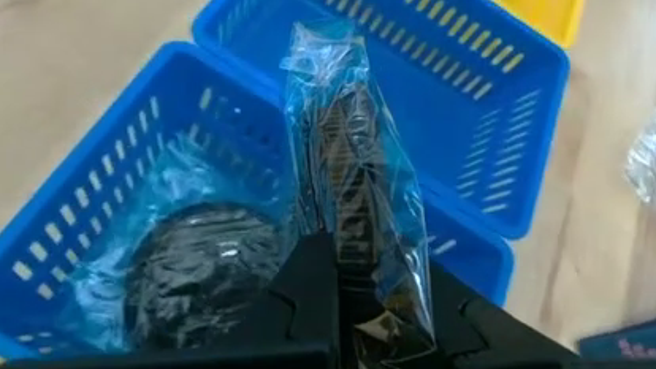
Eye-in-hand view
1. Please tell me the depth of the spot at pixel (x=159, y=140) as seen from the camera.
roughly 207 millimetres
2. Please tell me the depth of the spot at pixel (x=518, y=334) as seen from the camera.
roughly 65 millimetres
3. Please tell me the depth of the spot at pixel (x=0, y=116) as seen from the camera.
roughly 203 millimetres
